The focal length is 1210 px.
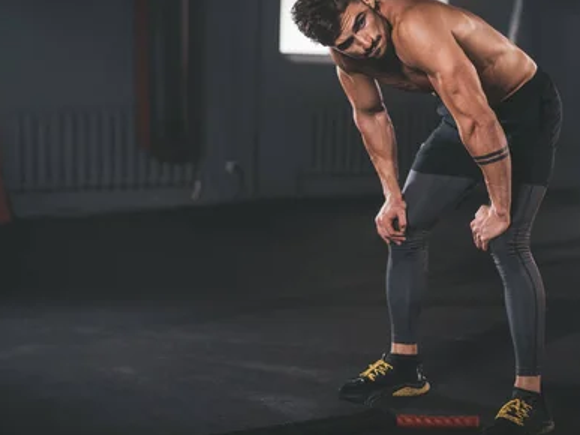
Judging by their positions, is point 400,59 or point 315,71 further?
point 315,71

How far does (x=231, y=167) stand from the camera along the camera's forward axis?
34.2 feet

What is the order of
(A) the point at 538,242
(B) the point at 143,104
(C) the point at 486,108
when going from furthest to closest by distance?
1. (B) the point at 143,104
2. (A) the point at 538,242
3. (C) the point at 486,108

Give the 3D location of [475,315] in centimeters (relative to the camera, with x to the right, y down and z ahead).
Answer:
(85, 45, 548)

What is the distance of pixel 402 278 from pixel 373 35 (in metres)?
0.88

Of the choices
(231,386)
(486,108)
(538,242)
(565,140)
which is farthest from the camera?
(565,140)

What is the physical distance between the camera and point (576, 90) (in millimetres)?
12242

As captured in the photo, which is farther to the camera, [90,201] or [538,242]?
[90,201]

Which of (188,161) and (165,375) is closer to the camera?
(165,375)

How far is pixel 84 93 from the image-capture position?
9740mm

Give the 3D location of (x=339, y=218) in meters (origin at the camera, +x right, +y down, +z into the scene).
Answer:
(0.38, 0.01, 9.35)

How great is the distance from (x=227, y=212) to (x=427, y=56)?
6.38 metres

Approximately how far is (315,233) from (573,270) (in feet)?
7.17

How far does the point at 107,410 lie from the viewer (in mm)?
3801

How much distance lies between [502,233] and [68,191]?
6642mm

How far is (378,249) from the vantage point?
770 cm

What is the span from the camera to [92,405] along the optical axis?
3858 mm

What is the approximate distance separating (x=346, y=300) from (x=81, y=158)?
4351 millimetres

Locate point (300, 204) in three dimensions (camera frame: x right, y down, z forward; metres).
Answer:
(0.09, -0.11, 10.24)

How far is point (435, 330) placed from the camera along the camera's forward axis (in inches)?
203

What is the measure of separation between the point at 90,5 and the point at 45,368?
5760 millimetres

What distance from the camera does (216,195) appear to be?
410 inches

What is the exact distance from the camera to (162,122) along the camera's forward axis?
9.85 metres
